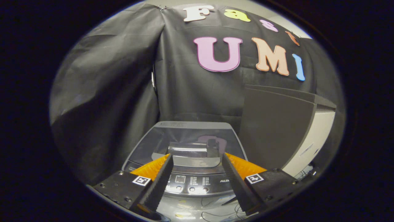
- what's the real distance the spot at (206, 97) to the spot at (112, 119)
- 453 millimeters.
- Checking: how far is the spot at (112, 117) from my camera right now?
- 298 millimeters.
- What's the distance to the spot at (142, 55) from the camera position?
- 359 millimeters.
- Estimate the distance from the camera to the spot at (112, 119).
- 299 millimeters.
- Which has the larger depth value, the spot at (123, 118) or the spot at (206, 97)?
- The spot at (206, 97).
